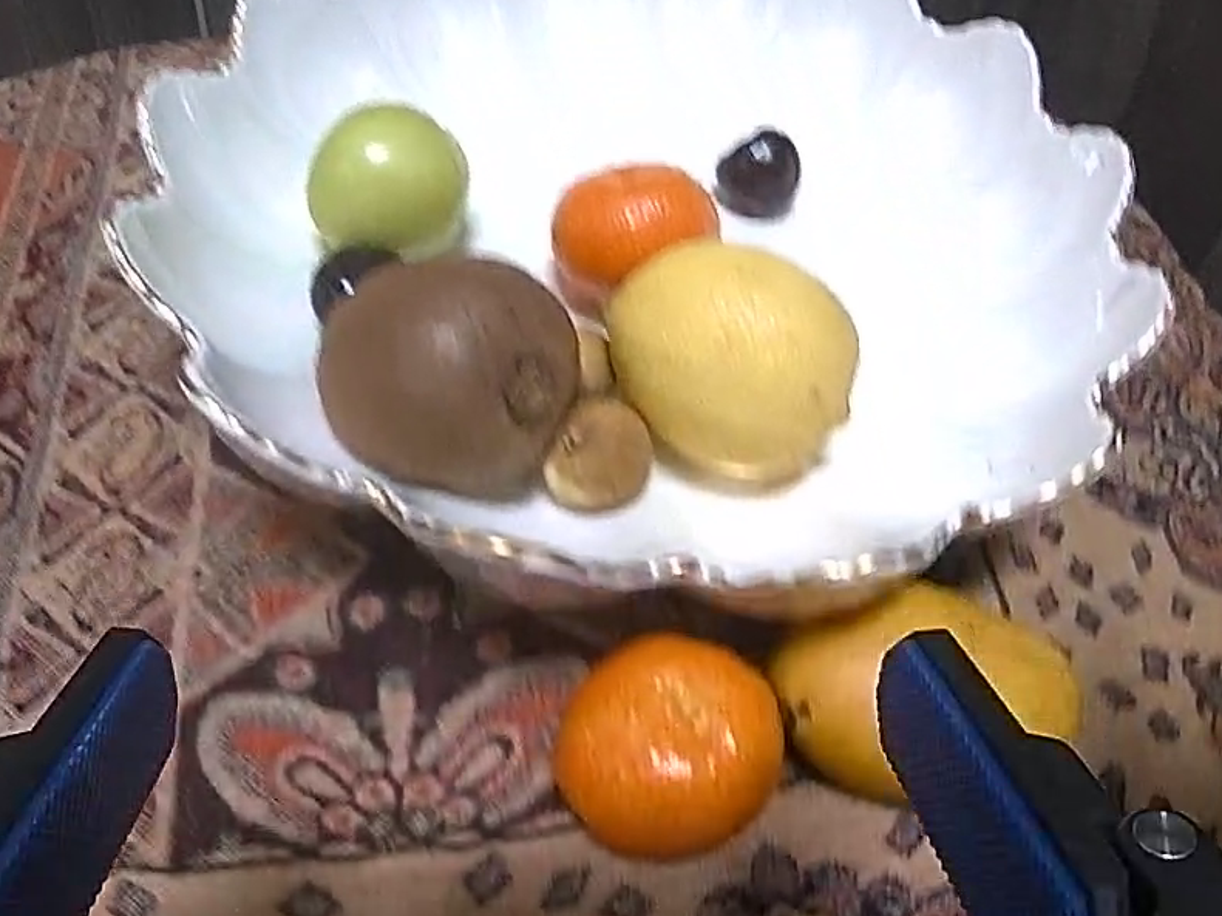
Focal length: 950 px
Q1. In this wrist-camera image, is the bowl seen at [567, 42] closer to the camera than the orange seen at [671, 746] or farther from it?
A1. Farther

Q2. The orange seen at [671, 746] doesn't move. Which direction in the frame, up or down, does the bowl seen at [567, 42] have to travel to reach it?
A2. Down

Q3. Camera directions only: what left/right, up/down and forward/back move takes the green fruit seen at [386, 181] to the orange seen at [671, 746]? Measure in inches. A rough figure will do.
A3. Right: 3 in, down: 5 in, back: 4 in

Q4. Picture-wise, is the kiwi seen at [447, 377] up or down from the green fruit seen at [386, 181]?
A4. Down

